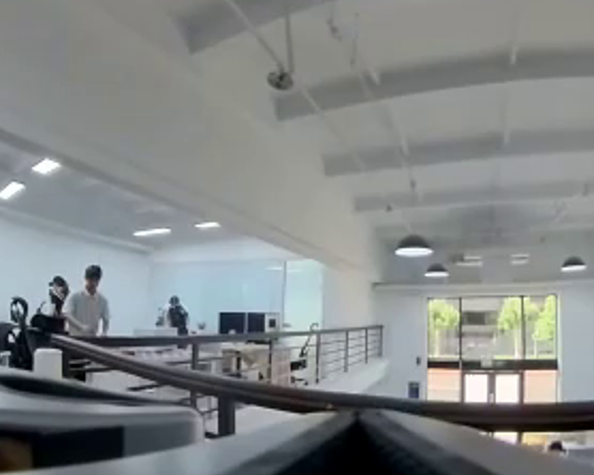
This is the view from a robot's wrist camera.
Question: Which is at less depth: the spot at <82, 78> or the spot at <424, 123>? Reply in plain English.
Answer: Of the spot at <82, 78> and the spot at <424, 123>, the shallower in depth is the spot at <82, 78>.

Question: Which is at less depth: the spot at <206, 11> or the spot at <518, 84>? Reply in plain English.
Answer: Of the spot at <206, 11> and the spot at <518, 84>, the shallower in depth is the spot at <206, 11>.

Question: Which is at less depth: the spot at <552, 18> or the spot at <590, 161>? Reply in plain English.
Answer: Of the spot at <552, 18> and the spot at <590, 161>, the shallower in depth is the spot at <552, 18>.

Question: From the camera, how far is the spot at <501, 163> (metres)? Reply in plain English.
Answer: The spot at <501, 163> lies at roughly 3.86m from the camera.

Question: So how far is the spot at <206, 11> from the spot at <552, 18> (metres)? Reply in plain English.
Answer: The actual distance between the spot at <206, 11> and the spot at <552, 18> is close to 2.80m.

